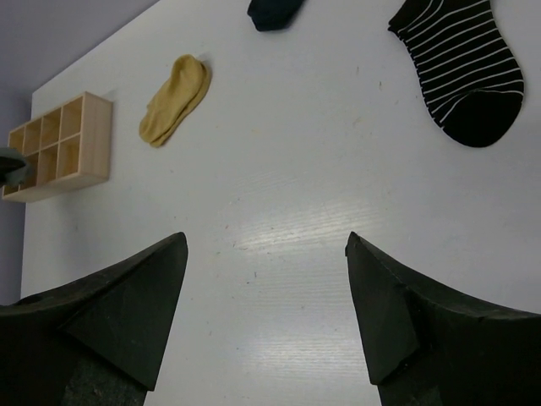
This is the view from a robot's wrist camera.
Query: Is the striped sock at 469,68 less than 7 inches from the camera? Answer yes or no.
Result: No
Query: Is pixel 274,38 less than 8 inches from the camera? Answer yes or no.
Result: No
Query: Is pixel 24,305 less than 1.5 inches from the camera? Answer yes or no.
Result: No
Query: Is pixel 416,315 less than 4 inches from the camera? Answer yes or no.
Result: Yes
Query: Is pixel 295,389 less than 31 inches from the camera? Answer yes or no.
Result: Yes
Query: Is pixel 89,371 less than 1.5 inches from the camera? Answer yes or no.
Result: No
Query: What's the depth to pixel 177,160? Tell me briefly.
Result: Roughly 20.7 inches from the viewpoint.
